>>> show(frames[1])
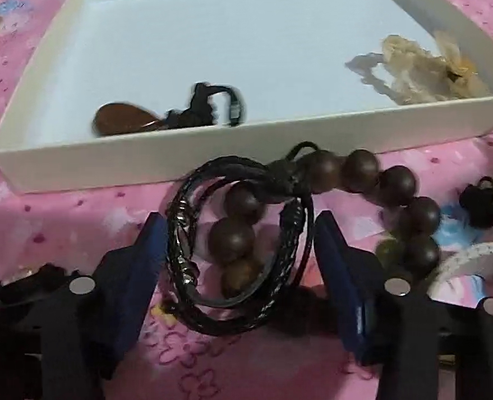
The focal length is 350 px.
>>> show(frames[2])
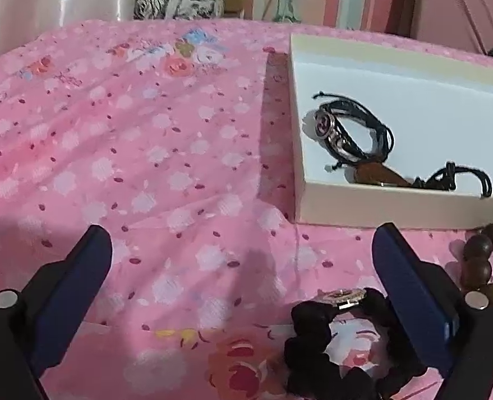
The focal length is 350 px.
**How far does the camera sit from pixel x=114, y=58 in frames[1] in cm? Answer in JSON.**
{"result_cm": 22.5}

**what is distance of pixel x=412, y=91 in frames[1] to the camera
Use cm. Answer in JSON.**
{"result_cm": 19.7}

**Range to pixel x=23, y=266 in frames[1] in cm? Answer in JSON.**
{"result_cm": 13.4}

